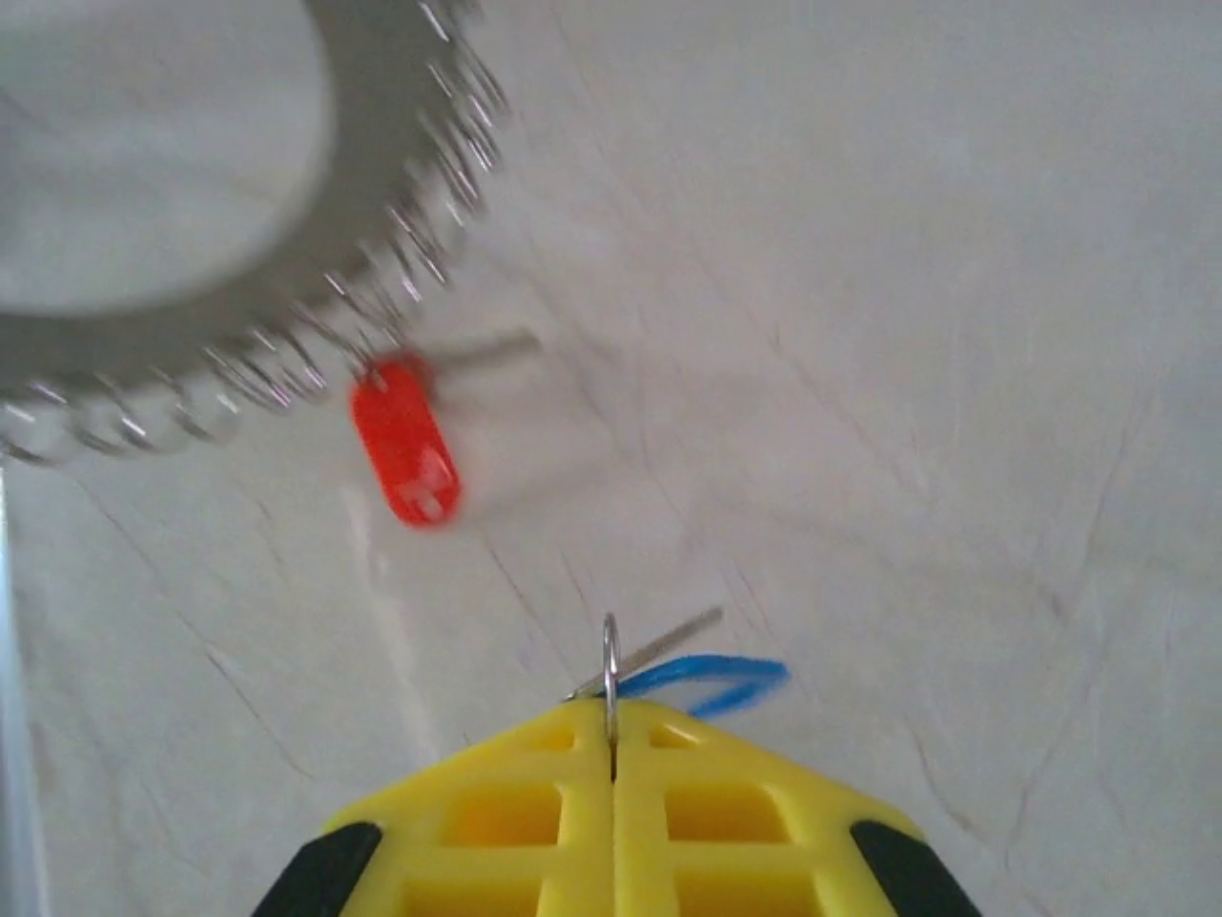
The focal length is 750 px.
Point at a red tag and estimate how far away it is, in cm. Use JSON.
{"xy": [401, 434], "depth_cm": 21.6}
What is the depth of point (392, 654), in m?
0.210
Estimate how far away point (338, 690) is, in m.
0.210
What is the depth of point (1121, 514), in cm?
17.9
